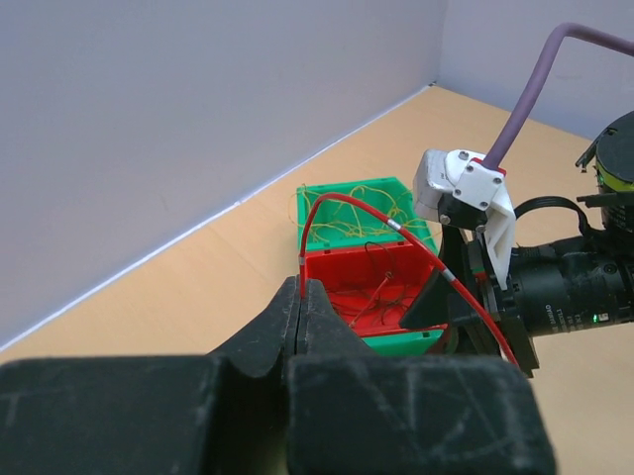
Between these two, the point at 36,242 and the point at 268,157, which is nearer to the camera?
the point at 36,242

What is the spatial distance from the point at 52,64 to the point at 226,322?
34.0cm

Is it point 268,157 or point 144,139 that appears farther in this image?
point 268,157

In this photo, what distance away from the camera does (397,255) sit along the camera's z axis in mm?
469

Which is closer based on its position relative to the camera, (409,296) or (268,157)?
(409,296)

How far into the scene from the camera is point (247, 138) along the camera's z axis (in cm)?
60.9

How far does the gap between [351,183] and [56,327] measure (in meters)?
0.447

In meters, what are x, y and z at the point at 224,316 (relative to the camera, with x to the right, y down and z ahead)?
(-0.125, 0.096, 0.508)

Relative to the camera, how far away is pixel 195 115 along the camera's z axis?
528mm

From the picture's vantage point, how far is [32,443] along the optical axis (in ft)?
0.099

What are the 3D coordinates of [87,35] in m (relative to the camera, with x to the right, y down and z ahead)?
(-0.239, -0.214, 0.394)

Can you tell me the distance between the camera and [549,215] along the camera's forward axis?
0.573m

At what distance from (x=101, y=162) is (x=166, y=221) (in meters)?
0.136

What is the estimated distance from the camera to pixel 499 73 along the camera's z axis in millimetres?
765

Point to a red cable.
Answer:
[337, 197]

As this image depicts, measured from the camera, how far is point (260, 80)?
0.568m

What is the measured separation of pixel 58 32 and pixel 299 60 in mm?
325

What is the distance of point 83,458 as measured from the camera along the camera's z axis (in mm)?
29
